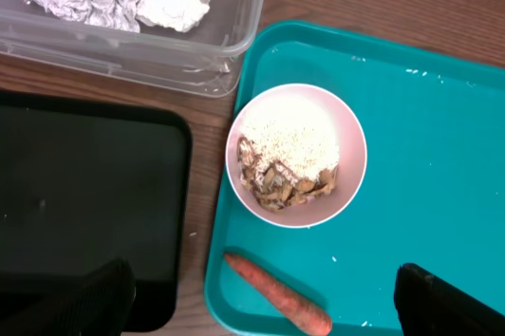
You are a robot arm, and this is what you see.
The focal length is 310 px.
Q1. To place the teal tray seen at [464, 121] at the bowl seen at [309, 214], would a person move it down or up in the picture?
(A) down
(B) up
A1. A

Q2. in the picture, is the teal tray seen at [464, 121] down or up relative to the carrot?
(A) down
(B) up
A2. B

Q3. Which side of the image should the teal tray seen at [464, 121] move toward to become horizontally centred?
(A) right
(B) left
A3. B

Q4. Which side of the bowl seen at [309, 214] are the gripper jaws on in the image, right or left?
(A) right
(B) left
A4. B

Q5. Right or left — which way should the gripper go to back away from the carrot?
(A) right
(B) left
A5. B

